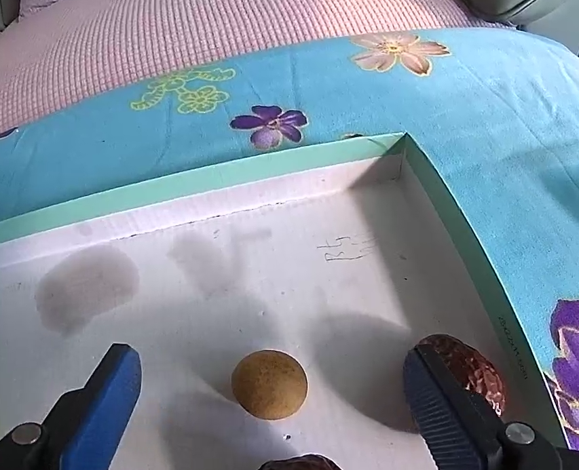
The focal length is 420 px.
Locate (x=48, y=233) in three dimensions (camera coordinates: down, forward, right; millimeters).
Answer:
(-1, 198, -130)

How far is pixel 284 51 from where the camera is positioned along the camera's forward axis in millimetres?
321

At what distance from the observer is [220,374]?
6.36 inches

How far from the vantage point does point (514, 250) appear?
183 millimetres

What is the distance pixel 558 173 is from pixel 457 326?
128 millimetres

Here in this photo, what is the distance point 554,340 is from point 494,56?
0.255 metres

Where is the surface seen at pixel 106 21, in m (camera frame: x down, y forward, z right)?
(-0.255, 0.412, -0.213)

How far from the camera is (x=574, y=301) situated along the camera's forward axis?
161 mm

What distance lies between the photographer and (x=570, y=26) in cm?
40.6

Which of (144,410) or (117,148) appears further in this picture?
(117,148)

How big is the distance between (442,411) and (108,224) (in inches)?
7.15

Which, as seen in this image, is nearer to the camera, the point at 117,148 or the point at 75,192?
the point at 75,192

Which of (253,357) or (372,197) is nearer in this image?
(253,357)

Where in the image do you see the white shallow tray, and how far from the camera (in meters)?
[162,195], 0.199 meters

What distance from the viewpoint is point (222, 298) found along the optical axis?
0.184 m

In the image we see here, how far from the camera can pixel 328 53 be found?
0.312 metres

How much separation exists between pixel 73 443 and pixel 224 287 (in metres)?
0.123

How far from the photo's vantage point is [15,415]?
15.0cm
